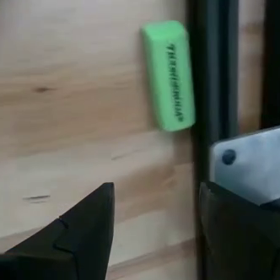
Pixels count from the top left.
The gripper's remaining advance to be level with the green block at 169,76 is 59 mm.
